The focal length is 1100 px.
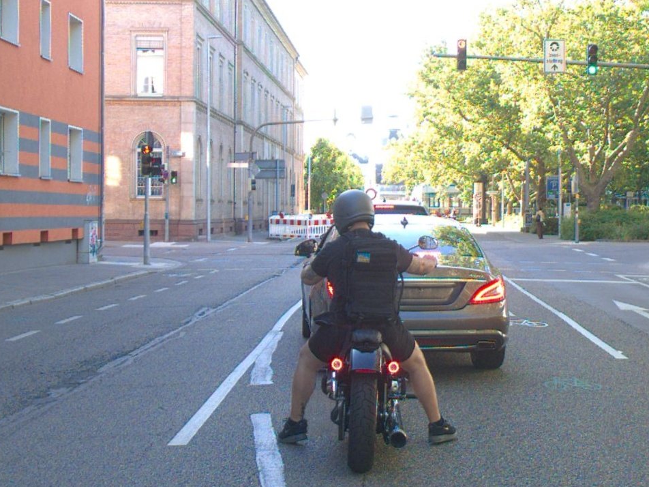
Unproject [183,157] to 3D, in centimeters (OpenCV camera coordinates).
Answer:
(-616, -360, 4870)

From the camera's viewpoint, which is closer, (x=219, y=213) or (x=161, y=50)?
(x=161, y=50)

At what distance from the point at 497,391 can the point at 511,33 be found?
4498cm

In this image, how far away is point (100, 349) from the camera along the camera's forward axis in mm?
12730

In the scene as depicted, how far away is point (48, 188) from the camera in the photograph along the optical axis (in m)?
27.0

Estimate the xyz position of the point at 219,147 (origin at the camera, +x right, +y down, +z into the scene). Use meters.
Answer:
(-5.22, -4.58, 55.85)

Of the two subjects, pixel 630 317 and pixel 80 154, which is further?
pixel 80 154

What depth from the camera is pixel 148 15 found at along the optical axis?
48.7 m

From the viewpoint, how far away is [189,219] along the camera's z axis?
4870 centimetres

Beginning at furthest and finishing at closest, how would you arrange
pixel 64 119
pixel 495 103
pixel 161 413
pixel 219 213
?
pixel 495 103 → pixel 219 213 → pixel 64 119 → pixel 161 413

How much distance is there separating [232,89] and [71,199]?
32017 mm

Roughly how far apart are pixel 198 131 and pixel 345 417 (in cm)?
4423

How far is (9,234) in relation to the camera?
24.8m

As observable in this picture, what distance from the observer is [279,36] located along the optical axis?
78.9m

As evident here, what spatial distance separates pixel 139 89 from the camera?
49.2 metres

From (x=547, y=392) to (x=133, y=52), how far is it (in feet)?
137

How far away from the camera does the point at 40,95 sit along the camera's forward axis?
86.7 feet

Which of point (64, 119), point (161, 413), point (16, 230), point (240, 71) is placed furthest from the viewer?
point (240, 71)

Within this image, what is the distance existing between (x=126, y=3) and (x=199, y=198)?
8843 millimetres

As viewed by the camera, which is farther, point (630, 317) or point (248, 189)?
point (248, 189)

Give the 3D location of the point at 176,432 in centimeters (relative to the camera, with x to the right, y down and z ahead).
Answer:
(-102, 125, 782)

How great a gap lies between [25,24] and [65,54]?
303 cm

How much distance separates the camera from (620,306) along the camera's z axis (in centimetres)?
1763
